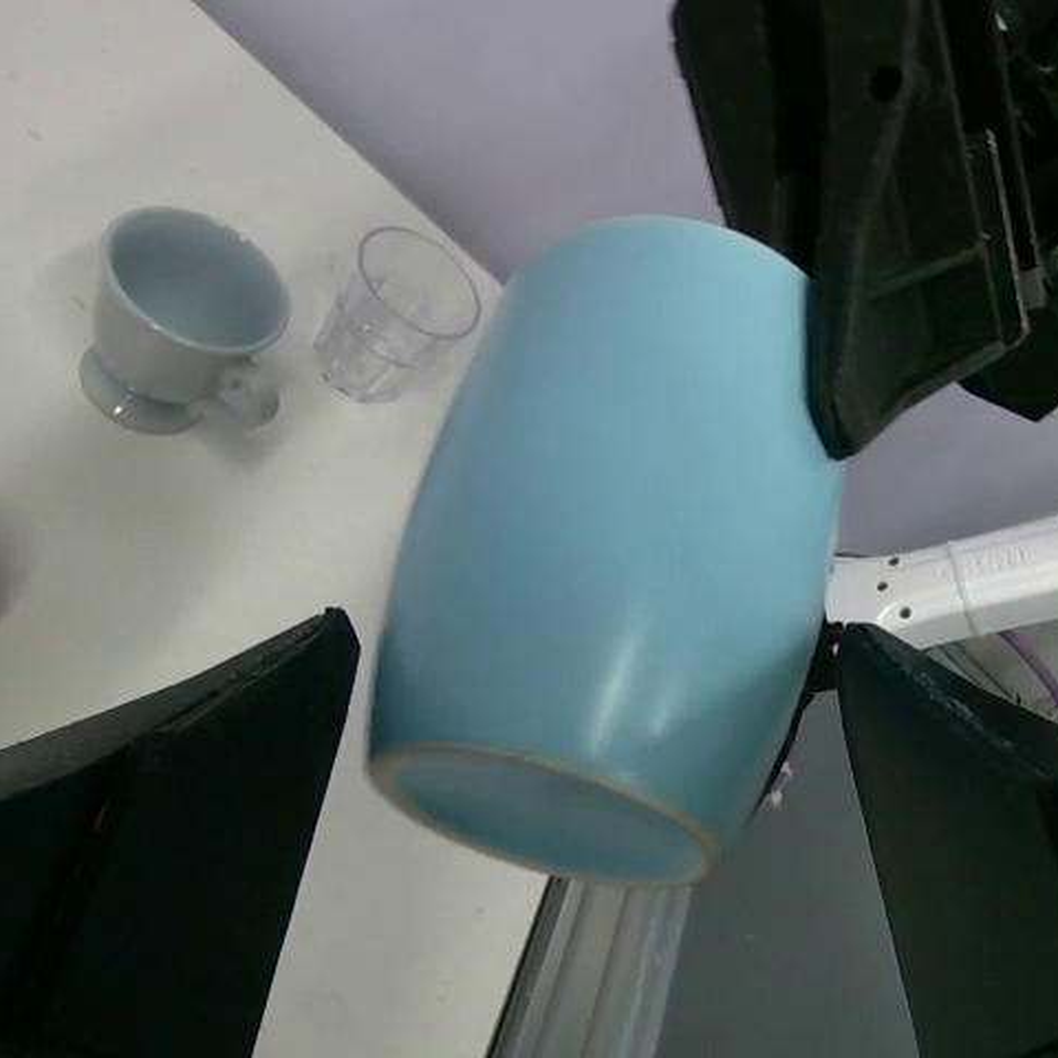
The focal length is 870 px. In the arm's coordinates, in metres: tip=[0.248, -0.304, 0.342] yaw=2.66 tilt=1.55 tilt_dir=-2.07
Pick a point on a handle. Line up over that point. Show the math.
Handle: at (245, 402)
Where the gripper would land: (592, 637)
Gap right in the picture ≈ -0.042 m
Gap up in the picture ≈ 0.238 m
Picture right, in the arm's axes = (cos(yaw), sin(yaw)) = (cos(2.66), sin(2.66)) = (-0.886, 0.463)
Picture up, in the arm's axes = (-sin(yaw), cos(yaw)) = (-0.463, -0.886)
Move = gap right × picture right + gap up × picture up = -0.042 × (-0.886, 0.463) + 0.238 × (-0.463, -0.886) = (-0.073, -0.230) m
Target = tip + move = (0.248, -0.304) + (-0.073, -0.230) = (0.175, -0.534) m
Length of the move = √((-0.073)² + (-0.230)²) = 0.241 m
Already lined up (within 0.02 m)? 0.241 ≥ 0.02, so no
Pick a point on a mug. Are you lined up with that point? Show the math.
Mug: at (609, 594)
Where the gripper would land: (592, 637)
Gap right in the picture ≈ -0.016 m
Gap up in the picture ≈ -0.012 m, ignoring height (the point only appears above the landing spot because of the viewpoint)
Picture right, in the arm's axes = (cos(yaw), sin(yaw)) = (cos(2.66), sin(2.66)) = (-0.886, 0.463)
Picture up, in the arm's axes = (-sin(yaw), cos(yaw)) = (-0.463, -0.886)
Move = gap right × picture right + gap up × picture up = -0.016 × (-0.886, 0.463) + (-0.012) × (-0.463, -0.886) = (0.020, 0.003) m
Target = tip + move = (0.248, -0.304) + (0.020, 0.003) = (0.268, -0.301) m
Length of the move = √(0.020² + 0.003²) = 0.02022 m
Lined up (within 0.02 m)? 0.02022 ≥ 0.02, so no
